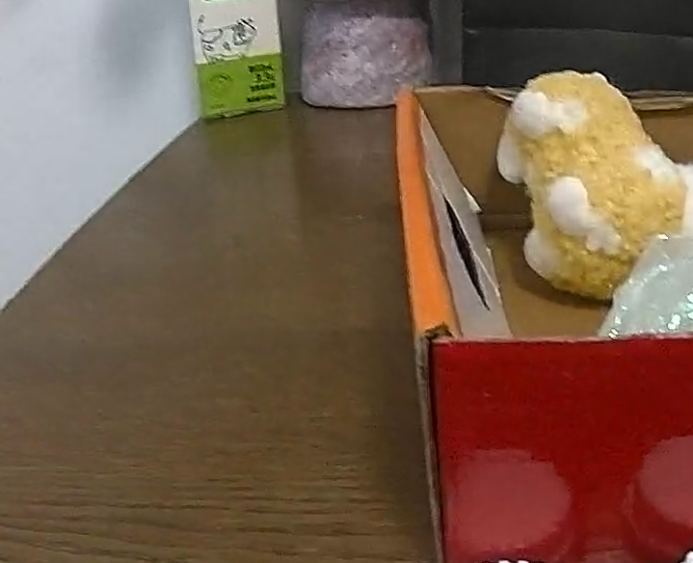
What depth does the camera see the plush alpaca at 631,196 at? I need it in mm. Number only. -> 266
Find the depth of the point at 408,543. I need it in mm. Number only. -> 196
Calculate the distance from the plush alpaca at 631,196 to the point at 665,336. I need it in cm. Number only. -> 14
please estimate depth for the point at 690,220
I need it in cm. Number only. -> 27
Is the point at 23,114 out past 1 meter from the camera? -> No
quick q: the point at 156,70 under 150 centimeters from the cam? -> Yes
